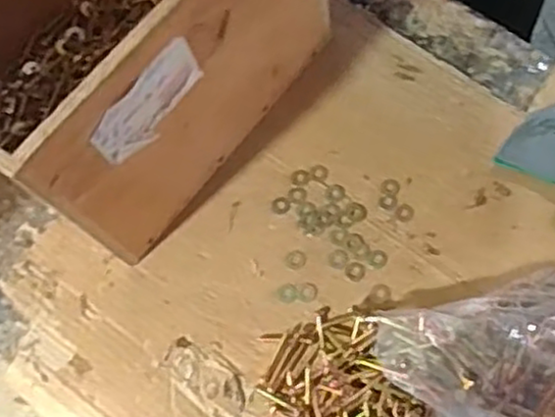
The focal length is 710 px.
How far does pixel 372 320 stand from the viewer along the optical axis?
0.64 meters

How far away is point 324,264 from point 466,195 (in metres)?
0.16

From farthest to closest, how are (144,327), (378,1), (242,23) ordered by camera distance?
1. (378,1)
2. (144,327)
3. (242,23)

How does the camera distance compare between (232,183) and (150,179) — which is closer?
(150,179)

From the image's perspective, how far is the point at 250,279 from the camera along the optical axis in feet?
2.32

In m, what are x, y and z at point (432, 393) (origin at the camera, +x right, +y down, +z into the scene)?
(0.131, 0.156, 0.590)

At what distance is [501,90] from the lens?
73.3 cm

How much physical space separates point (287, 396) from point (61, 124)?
0.31m

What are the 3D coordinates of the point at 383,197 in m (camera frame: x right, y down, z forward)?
(0.107, -0.011, 0.709)

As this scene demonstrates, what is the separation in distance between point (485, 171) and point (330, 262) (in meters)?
0.18

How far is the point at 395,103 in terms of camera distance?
0.74m

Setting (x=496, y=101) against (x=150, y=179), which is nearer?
(x=150, y=179)

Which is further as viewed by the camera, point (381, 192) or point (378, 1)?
point (378, 1)

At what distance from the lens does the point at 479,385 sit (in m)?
0.58

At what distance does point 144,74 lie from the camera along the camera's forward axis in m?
0.56

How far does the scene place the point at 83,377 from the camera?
69.8 centimetres

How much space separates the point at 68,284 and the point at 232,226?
163 millimetres

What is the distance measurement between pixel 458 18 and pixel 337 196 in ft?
0.82

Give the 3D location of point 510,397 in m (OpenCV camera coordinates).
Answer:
(0.193, 0.158, 0.572)

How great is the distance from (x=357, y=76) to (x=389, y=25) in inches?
2.97

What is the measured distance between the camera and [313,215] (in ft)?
2.35

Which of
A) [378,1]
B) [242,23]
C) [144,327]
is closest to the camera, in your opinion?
[242,23]

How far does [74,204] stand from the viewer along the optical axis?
22.95 inches
